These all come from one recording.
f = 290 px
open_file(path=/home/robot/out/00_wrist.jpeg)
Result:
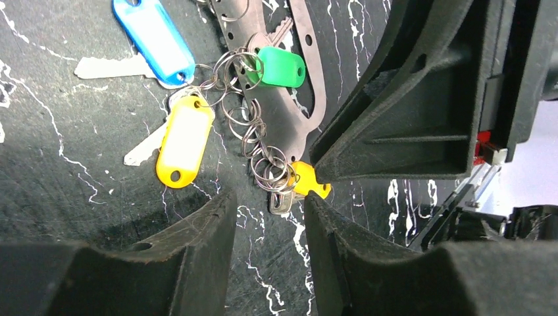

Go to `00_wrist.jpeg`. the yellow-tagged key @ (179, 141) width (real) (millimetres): 22
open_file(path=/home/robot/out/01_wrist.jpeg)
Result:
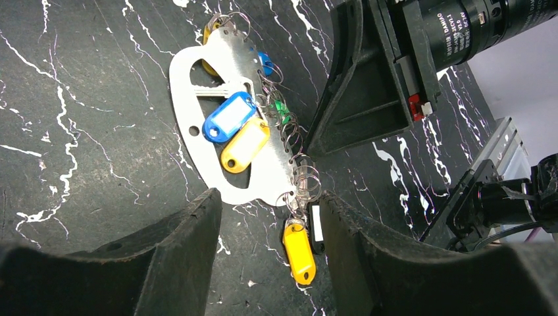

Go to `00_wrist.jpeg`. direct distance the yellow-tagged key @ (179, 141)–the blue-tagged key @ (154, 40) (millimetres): 50
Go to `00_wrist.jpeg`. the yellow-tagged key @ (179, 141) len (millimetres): 50
